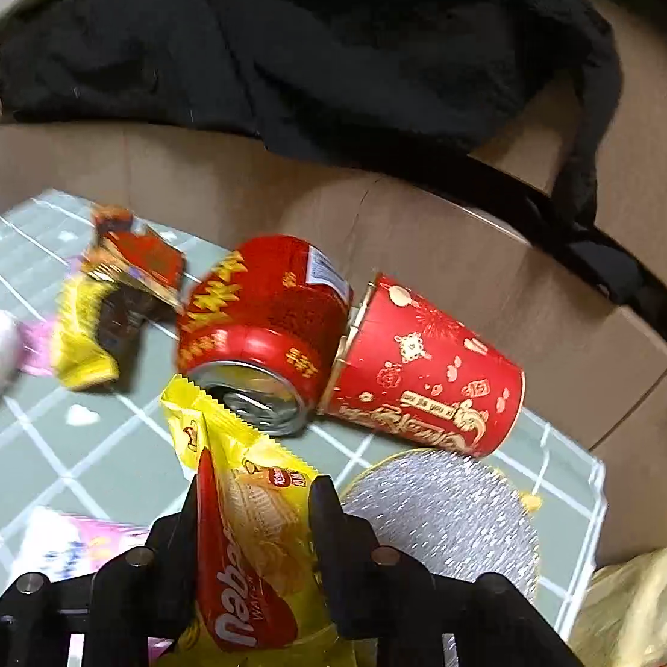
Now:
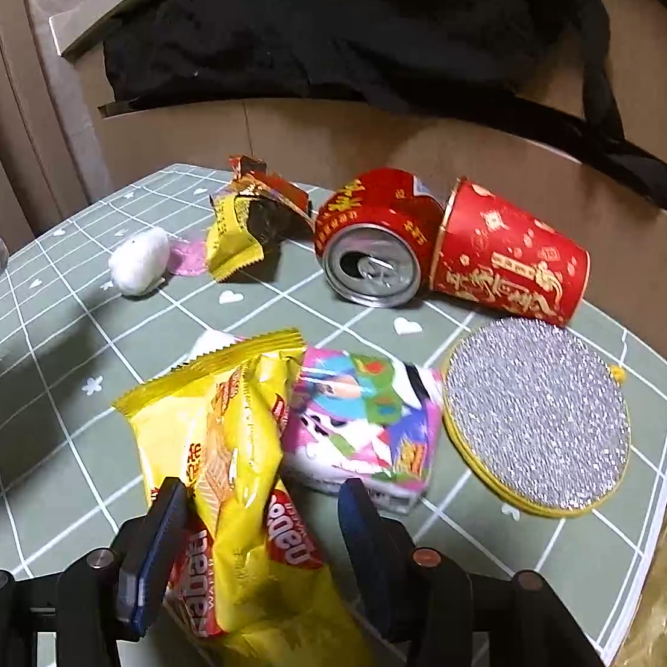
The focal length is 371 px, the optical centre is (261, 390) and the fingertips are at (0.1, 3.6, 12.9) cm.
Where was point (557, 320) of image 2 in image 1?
[472, 454]
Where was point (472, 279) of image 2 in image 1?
[373, 415]
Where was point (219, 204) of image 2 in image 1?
[66, 292]
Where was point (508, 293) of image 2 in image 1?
[417, 431]
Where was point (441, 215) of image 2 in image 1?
[342, 329]
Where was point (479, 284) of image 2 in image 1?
[381, 420]
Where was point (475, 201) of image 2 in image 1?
[389, 315]
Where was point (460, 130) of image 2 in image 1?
[383, 185]
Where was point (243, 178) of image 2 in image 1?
[97, 249]
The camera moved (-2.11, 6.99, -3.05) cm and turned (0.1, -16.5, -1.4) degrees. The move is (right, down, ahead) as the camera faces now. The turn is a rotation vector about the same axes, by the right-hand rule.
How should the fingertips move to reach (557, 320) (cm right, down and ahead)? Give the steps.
Same point in image 1: (472, 454)
Lens distortion: too large to triangulate
Estimated depth ≈ 14.7 cm
Right of the camera ≈ 15.6 cm
Down from the camera ≈ -3.7 cm
Offset = (right, down, depth) - fingertips = (15.6, -3.7, 14.7) - (0.1, 3.6, 12.9) = (15.5, -7.3, 1.8) cm
Between the fingers? no
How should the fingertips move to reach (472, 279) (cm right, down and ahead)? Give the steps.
Same point in image 1: (373, 415)
Lens distortion: too large to triangulate
Estimated depth ≈ 16.4 cm
Right of the camera ≈ 11.0 cm
Down from the camera ≈ -5.8 cm
Offset = (right, down, depth) - fingertips = (11.0, -5.8, 16.4) - (0.1, 3.6, 12.9) = (10.9, -9.4, 3.5) cm
Between the fingers? no
